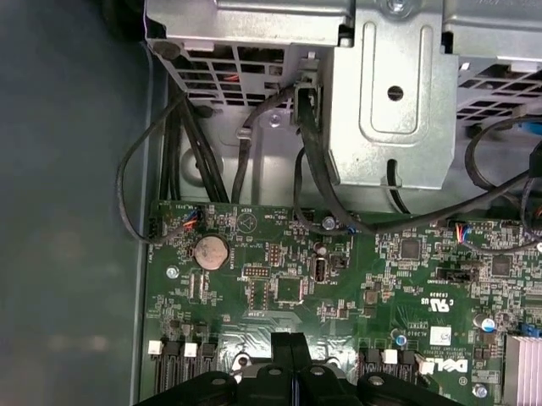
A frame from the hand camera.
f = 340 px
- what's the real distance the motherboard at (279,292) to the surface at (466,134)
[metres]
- The straight-line distance between the motherboard at (279,292) and the surface at (466,134) is 0.164 m.
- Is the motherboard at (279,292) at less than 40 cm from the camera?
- Yes.
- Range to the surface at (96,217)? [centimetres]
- From where the picture was taken, the surface at (96,217) is about 15.2 cm away.
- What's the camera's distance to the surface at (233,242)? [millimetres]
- Measured from the camera, the surface at (233,242) is 208 mm away.
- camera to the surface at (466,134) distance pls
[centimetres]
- Along the camera's viewing axis, the surface at (466,134) is 22.6 cm out.
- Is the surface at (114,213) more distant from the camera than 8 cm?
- Yes.
